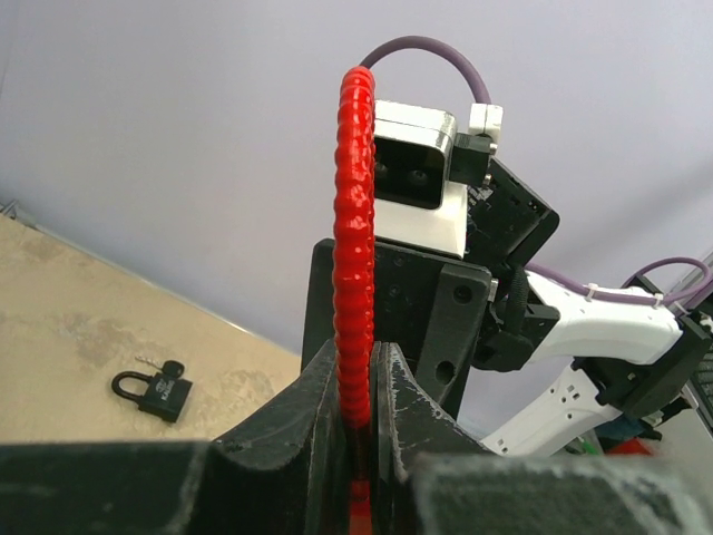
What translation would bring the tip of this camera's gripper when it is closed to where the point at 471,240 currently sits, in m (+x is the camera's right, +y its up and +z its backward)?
(0.065, 0.041, -0.133)

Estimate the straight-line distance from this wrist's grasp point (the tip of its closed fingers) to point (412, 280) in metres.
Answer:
0.07

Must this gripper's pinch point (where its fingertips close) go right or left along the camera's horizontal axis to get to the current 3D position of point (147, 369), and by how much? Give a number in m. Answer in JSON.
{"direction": "left", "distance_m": 0.277}

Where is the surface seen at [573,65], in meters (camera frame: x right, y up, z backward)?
(0.285, 0.266, -0.612)

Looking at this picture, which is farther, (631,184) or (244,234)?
(244,234)

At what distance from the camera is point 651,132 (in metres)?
0.64

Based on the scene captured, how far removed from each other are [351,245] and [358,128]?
21mm

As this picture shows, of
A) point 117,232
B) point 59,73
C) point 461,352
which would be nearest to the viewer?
point 461,352

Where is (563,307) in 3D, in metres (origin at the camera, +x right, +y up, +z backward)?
(0.165, -0.032, -0.372)

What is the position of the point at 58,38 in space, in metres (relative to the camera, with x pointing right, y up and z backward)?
(-0.399, 0.307, -0.669)

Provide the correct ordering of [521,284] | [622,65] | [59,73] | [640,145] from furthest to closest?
1. [59,73]
2. [640,145]
3. [622,65]
4. [521,284]

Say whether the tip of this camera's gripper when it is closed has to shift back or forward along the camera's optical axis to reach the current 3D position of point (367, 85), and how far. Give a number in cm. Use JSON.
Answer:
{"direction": "back", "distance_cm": 5.8}

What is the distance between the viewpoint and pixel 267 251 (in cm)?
78.9

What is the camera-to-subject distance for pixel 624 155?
2.151 feet

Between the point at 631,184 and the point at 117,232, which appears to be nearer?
the point at 631,184

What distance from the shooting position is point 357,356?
9.0 cm

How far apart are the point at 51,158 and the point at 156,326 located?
0.30 meters

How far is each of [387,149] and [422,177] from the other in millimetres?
20

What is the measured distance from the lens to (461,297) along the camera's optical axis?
0.20m

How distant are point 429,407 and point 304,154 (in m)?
0.66

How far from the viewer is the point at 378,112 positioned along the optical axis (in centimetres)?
20.5

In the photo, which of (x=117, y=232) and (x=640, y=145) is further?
(x=117, y=232)

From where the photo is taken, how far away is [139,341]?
68.0cm

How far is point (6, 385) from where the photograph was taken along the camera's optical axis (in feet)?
1.78

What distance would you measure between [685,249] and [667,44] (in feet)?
1.01

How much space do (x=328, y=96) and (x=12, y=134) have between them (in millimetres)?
474

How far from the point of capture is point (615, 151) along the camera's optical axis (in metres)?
0.65
